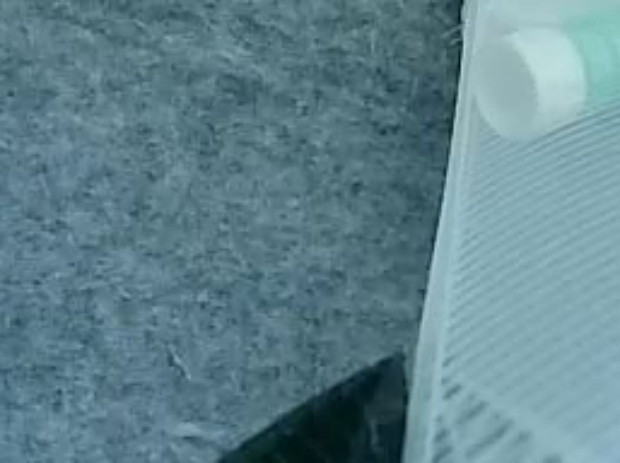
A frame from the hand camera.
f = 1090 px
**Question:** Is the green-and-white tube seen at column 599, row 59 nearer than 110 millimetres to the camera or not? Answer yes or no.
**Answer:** No.

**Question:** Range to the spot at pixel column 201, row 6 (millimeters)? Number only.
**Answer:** 270

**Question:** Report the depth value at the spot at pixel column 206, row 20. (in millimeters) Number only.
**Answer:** 270

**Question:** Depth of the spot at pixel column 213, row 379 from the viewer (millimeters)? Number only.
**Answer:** 276

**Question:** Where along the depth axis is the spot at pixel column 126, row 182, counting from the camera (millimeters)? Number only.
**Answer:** 276

